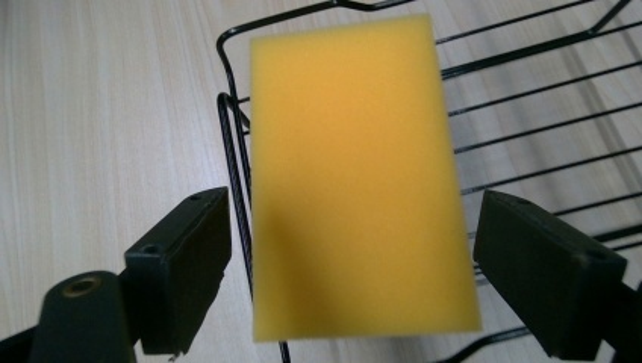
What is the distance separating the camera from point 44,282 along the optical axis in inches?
7.43

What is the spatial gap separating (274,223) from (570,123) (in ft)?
0.536

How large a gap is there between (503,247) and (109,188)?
20.8cm

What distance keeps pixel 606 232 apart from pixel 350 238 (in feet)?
0.458

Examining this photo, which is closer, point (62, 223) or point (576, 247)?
point (576, 247)

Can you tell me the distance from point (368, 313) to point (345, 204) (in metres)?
0.034

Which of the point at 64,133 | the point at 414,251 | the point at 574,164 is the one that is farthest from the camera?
the point at 64,133

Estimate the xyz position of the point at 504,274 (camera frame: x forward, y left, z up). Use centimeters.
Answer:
(7.9, -4.5, -2.3)

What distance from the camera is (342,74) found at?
11.9cm

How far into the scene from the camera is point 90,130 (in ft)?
0.683

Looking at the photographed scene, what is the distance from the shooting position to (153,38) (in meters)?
0.218

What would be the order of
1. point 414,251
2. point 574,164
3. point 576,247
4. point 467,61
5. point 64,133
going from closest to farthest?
point 576,247 < point 414,251 < point 574,164 < point 467,61 < point 64,133

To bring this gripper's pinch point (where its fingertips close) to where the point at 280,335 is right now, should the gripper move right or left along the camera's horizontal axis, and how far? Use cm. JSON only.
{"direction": "left", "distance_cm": 2.1}

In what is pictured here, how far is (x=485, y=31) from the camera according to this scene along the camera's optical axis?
0.617 feet

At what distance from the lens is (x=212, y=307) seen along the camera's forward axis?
0.173 m

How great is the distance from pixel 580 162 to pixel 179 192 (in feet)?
0.705

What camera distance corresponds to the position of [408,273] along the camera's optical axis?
101 mm

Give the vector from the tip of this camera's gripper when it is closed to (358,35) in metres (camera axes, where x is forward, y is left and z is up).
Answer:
(0.009, -0.005, 0.061)

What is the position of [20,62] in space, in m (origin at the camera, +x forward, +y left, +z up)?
(0.228, 0.209, 0.083)

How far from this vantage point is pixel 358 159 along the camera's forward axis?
111 millimetres

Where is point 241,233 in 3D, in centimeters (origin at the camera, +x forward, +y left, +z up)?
(18.0, 4.3, -2.9)

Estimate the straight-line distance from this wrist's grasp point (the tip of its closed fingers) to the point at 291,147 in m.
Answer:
0.026

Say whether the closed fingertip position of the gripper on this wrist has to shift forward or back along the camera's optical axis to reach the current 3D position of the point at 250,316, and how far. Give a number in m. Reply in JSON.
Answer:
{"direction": "forward", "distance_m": 0.057}

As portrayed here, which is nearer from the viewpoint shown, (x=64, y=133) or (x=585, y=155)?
(x=585, y=155)

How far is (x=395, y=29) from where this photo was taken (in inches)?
4.74

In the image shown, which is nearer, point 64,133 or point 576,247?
point 576,247

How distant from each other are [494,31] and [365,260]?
16.4 centimetres
